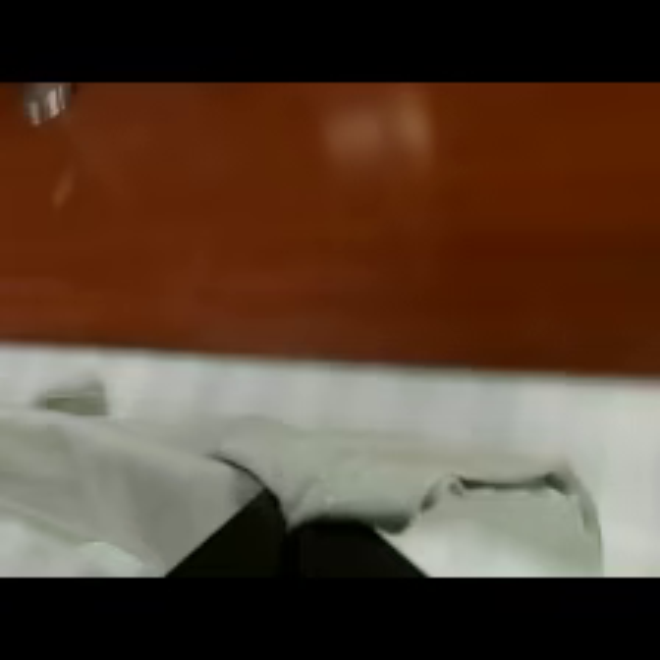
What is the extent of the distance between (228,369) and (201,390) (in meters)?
0.04

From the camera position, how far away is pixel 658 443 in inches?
21.61

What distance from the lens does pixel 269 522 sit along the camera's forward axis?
0.527 feet

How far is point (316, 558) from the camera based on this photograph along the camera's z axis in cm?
15.5

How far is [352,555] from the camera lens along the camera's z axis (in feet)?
0.46

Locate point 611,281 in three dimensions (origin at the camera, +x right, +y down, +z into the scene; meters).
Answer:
(0.293, -0.077, 0.612)

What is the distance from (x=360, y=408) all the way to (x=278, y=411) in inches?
3.45

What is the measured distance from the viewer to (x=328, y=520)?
0.16 m

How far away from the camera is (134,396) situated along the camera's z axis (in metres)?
0.77

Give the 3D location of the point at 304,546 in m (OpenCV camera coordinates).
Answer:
(0.005, 0.044, 0.166)

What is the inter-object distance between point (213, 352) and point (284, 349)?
85 millimetres

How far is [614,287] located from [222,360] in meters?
0.40

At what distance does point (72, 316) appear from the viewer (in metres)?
0.83

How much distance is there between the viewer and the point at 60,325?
83.6 cm

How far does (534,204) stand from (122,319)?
0.47m

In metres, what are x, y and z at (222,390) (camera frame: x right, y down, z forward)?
(-0.069, 0.026, 0.731)

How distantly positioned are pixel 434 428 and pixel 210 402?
24.2cm

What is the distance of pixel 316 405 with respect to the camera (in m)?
0.69
